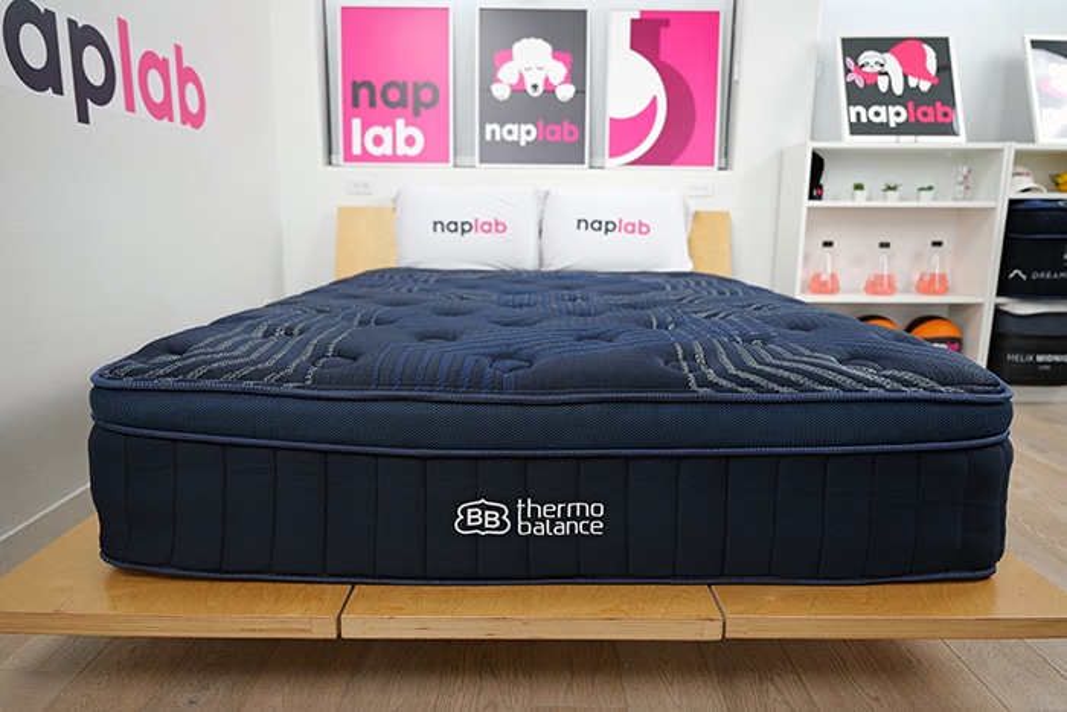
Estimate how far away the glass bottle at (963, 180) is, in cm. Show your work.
Opposite edges: (966, 165), (960, 200)
Real size ≈ 15.1 cm
Apparent size = √((966 - 960)² + (200 - 165)²) = 36 px
Focal length ≈ 710 px
Distance = focal length · real size / apparent size = 710 · 15.1 / 36 = 297.8 cm
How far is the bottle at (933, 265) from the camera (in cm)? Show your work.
Opposite edges: (932, 240), (932, 296)
Real size ≈ 23.7 cm
Apparent size = 296 - 240 = 56 px
Distance = focal length · real size / apparent size = 710 · 23.7 / 56 = 300.5 cm
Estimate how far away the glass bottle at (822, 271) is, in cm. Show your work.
Opposite edges: (824, 240), (824, 295)
Real size ≈ 23.7 cm
Apparent size = 295 - 240 = 55 px
Distance = focal length · real size / apparent size = 710 · 23.7 / 55 = 305.9 cm
